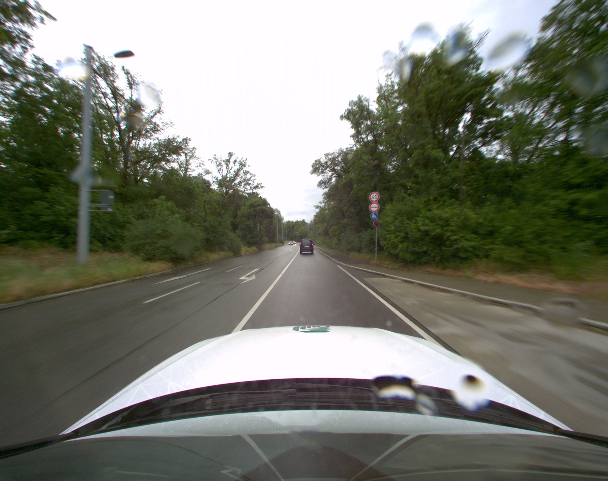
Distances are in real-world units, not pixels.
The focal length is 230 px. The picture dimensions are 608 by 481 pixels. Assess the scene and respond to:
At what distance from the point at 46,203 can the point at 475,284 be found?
2151cm

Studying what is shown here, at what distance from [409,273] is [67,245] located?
20.8 metres

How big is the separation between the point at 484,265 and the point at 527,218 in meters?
2.75

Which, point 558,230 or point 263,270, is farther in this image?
point 263,270

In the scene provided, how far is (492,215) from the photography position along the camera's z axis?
9.93 m

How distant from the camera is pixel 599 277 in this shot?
236 inches

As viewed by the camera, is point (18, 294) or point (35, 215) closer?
point (18, 294)

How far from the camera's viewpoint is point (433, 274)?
9.23 m

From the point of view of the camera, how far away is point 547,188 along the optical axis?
920 cm

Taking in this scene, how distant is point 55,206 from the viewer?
13303mm

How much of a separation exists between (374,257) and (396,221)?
12.0ft

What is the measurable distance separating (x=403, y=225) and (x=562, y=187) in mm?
5669

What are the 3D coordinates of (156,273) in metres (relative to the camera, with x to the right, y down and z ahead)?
(-7.22, 1.63, 10.82)

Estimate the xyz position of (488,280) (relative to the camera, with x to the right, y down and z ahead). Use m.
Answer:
(6.17, 1.41, 7.80)

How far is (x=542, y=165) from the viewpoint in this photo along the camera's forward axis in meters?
9.02

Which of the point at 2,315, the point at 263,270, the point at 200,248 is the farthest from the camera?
the point at 200,248

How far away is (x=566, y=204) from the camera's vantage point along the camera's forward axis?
787cm

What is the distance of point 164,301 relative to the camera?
599 centimetres

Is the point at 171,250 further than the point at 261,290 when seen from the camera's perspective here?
Yes

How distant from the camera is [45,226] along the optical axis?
1401 cm

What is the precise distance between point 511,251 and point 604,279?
2289 mm

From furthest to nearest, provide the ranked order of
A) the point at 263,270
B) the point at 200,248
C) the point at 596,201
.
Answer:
the point at 200,248
the point at 263,270
the point at 596,201

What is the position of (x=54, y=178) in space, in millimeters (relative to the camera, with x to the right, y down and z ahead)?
(-16967, -3971, 15192)
